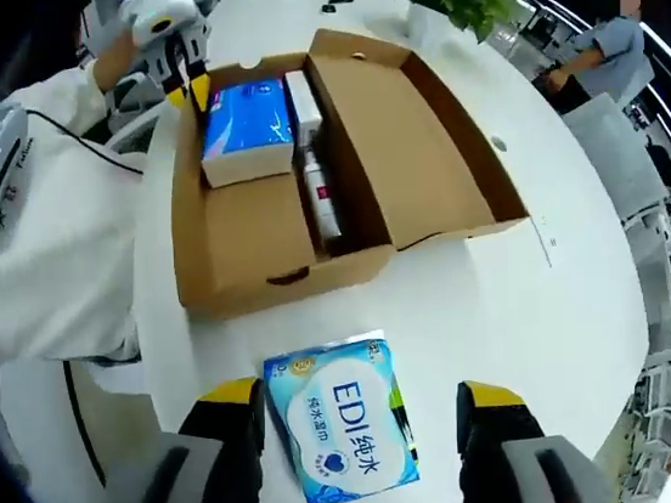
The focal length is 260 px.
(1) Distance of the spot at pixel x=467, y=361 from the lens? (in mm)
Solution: 238 millimeters
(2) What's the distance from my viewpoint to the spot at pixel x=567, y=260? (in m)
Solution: 0.321 meters
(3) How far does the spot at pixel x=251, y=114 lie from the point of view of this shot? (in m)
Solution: 0.250 meters
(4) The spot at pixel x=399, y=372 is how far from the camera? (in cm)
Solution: 22.8 centimeters
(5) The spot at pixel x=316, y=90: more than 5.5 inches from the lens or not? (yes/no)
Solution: yes
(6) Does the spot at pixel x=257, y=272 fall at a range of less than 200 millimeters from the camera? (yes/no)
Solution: no
